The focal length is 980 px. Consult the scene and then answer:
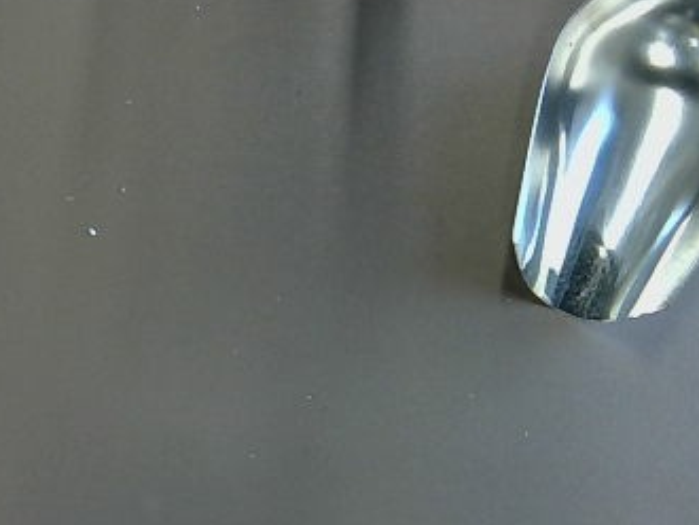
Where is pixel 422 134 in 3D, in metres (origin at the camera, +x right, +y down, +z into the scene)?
(0.032, -0.057, 0.439)

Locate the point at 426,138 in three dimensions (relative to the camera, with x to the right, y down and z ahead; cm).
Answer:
(3.4, -5.5, 43.8)

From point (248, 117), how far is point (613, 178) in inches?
6.28

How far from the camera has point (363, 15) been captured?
0.453 metres

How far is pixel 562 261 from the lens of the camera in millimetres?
409

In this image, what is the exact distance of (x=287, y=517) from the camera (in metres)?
0.395

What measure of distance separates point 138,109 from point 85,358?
4.55 inches

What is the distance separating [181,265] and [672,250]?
20.4 centimetres

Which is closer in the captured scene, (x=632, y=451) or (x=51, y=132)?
(x=632, y=451)

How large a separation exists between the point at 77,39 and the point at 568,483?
0.956 feet

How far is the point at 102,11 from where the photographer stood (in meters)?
0.451

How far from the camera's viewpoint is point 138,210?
426mm

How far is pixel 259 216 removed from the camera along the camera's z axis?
1.400 feet

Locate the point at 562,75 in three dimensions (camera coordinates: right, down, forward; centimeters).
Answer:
(8.8, -7.8, 41.3)

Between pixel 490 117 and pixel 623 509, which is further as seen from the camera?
pixel 490 117

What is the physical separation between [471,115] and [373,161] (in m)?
0.049

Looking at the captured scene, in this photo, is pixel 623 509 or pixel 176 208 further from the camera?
pixel 176 208

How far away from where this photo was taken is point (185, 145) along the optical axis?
434 millimetres

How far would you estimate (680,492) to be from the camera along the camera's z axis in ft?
1.320

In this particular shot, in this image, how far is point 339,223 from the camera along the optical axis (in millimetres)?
427
